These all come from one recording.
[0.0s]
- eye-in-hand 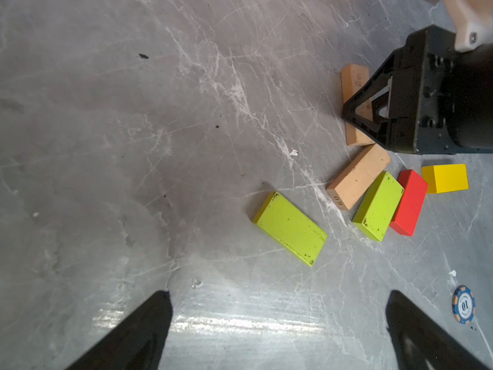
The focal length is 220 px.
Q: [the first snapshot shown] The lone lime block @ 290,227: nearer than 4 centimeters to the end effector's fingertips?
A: No.
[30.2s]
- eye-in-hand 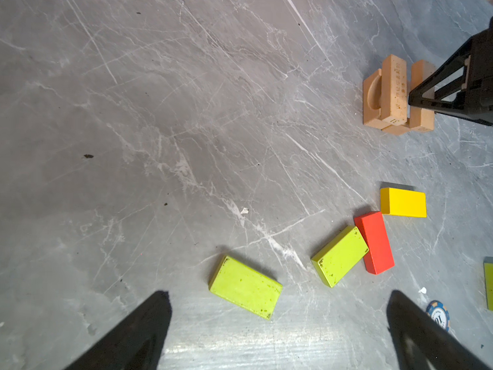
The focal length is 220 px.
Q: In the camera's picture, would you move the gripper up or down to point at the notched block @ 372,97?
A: up
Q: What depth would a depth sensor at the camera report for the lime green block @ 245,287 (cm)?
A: 19.8
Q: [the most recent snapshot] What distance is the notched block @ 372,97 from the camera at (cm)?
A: 28.5
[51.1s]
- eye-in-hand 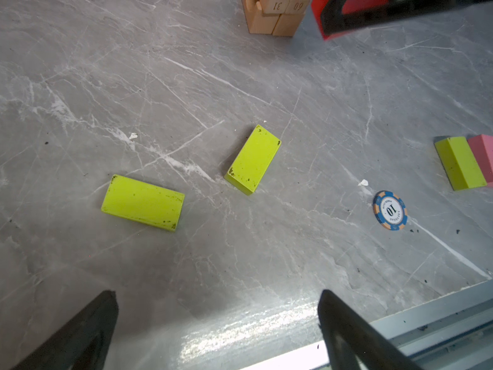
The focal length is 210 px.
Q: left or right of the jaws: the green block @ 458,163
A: right
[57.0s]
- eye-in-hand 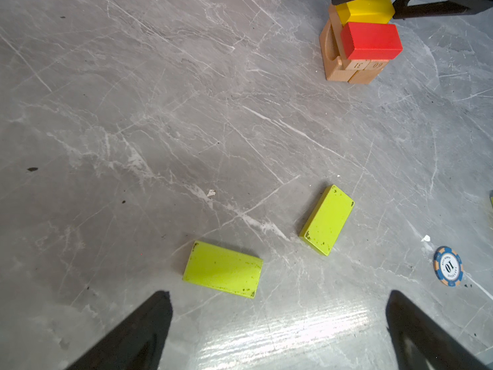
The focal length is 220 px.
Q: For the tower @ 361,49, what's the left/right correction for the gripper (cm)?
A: right by 8.4
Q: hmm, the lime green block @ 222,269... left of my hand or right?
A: left
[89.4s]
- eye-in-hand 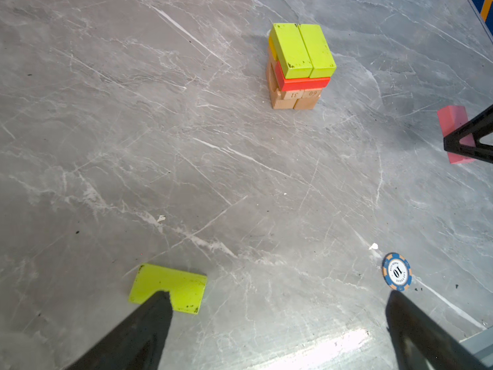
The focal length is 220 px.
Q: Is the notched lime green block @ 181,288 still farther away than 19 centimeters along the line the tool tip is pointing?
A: No.
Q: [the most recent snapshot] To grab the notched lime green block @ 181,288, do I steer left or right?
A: left
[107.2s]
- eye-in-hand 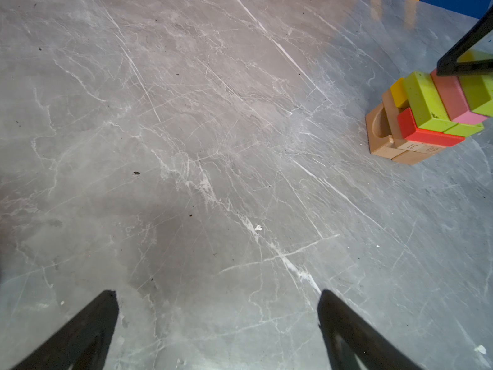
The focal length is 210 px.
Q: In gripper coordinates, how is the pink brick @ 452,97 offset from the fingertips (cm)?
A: right by 23.4, up by 6.6, forward by 15.4
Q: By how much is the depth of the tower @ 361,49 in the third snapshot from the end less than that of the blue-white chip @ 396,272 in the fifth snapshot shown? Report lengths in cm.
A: 5.4
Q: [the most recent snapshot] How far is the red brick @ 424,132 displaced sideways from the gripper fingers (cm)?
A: right by 21.9
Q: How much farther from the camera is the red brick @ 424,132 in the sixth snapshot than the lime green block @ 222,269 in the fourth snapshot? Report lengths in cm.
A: 3.3
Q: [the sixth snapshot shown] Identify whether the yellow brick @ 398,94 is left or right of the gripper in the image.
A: right
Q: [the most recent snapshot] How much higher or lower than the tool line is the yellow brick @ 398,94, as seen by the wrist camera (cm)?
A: up by 6.5
